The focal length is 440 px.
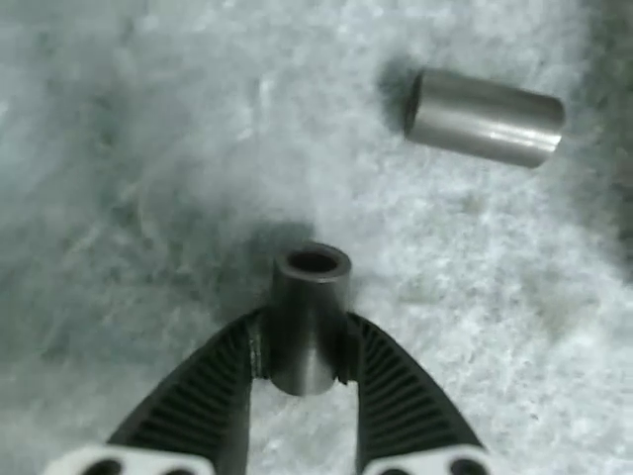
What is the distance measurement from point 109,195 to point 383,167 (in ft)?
0.237

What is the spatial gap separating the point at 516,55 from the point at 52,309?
13.8cm

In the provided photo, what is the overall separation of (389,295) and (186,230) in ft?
0.186

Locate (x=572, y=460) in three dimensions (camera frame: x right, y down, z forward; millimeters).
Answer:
(67, 61, 123)

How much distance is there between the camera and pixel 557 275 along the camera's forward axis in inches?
4.70

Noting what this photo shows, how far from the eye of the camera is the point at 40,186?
0.384 feet

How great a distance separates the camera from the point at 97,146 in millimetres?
116

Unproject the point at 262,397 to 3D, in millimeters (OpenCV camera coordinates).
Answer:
(-18, 43, 121)

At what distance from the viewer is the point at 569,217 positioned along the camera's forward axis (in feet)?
0.389

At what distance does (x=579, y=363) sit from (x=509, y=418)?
24mm

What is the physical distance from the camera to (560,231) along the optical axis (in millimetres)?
119

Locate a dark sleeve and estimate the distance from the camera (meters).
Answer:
(308,317), 0.099 meters

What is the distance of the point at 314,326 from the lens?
0.100 m

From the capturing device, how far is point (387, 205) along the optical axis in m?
0.118

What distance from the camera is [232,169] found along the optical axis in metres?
0.117
